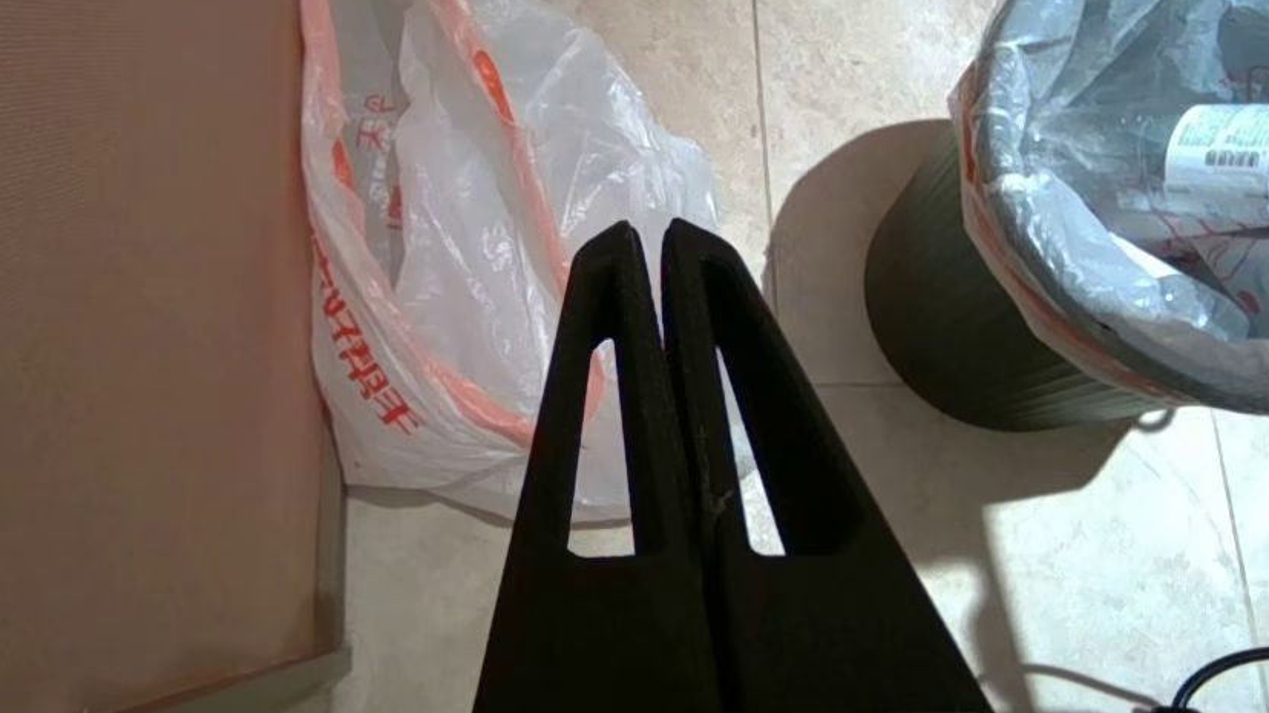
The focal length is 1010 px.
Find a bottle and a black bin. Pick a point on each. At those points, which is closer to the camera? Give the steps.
Bottle: at (1254, 155), depth ≈ 50.2 cm
Black bin: at (961, 333), depth ≈ 58.4 cm
Compare the depths: 50.2 < 58.4
Closer to the camera: bottle
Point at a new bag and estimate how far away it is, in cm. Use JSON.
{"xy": [471, 193], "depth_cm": 58.1}
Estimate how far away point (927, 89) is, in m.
0.80
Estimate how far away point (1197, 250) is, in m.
0.54
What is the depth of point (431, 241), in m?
0.56
